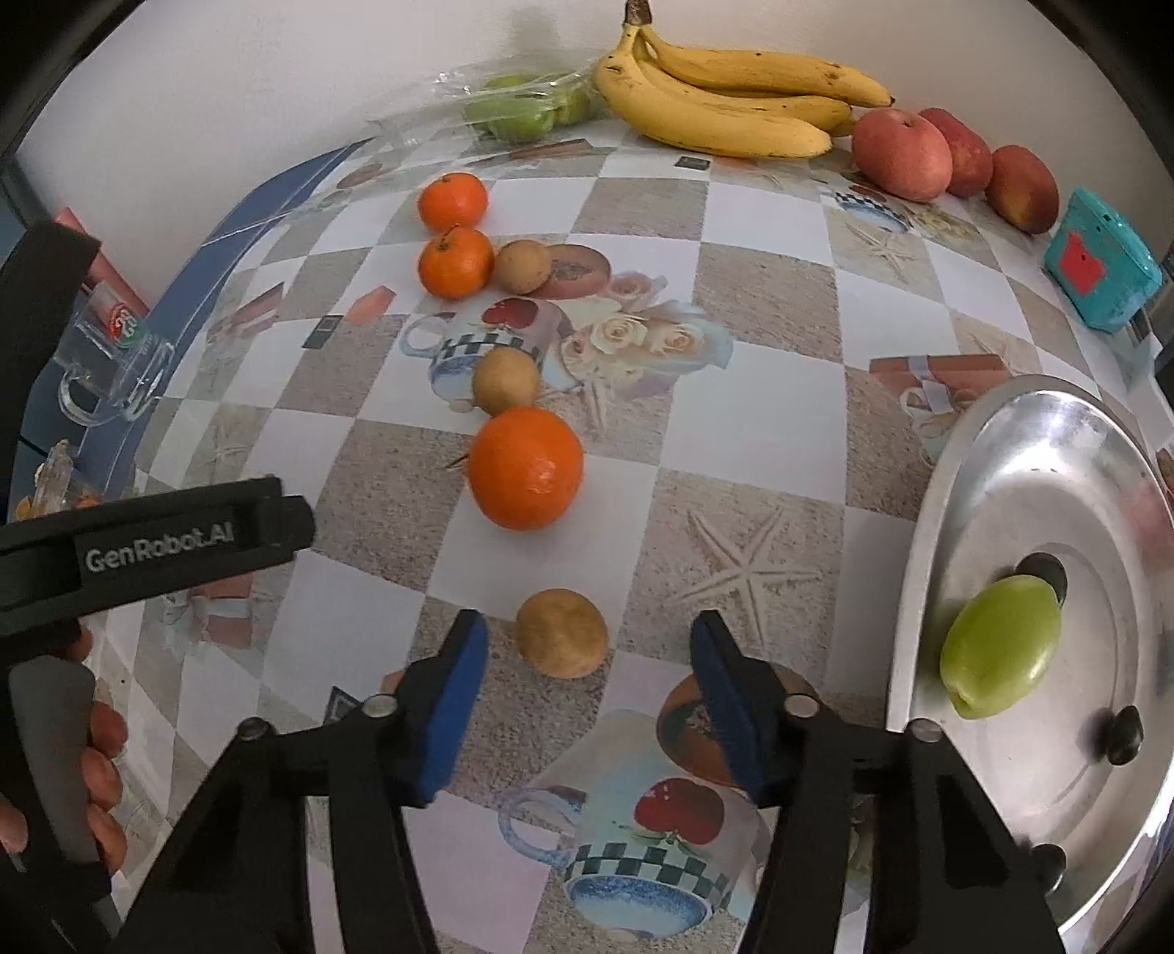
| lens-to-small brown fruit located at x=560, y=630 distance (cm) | 11.3 |
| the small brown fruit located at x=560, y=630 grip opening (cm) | 2.5 |
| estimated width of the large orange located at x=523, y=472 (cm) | 3.4 |
